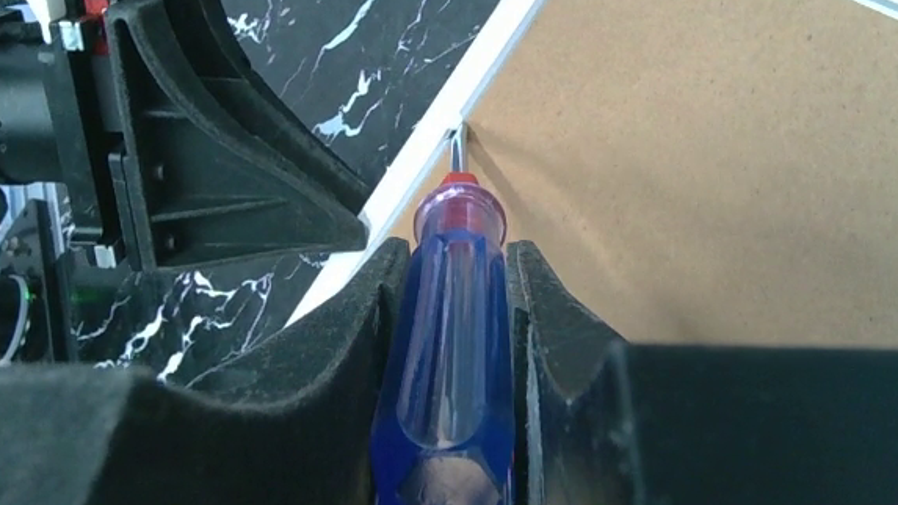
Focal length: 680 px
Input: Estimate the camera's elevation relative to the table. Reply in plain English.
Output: The camera is 7.7 in above the table.
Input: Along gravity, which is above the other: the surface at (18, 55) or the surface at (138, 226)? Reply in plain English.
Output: Of the surface at (18, 55) and the surface at (138, 226), the surface at (18, 55) is higher.
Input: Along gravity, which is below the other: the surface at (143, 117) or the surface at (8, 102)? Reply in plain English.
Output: The one that's lower is the surface at (143, 117).
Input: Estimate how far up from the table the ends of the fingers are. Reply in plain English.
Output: The tool tip's height over the table is 3.2 in.
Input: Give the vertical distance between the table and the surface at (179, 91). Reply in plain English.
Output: The surface at (179, 91) is 3.6 in above the table.
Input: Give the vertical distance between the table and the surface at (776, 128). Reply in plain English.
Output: The surface at (776, 128) is 0.0 in above the table.
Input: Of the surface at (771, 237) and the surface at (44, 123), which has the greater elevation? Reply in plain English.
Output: The one that's higher is the surface at (44, 123).
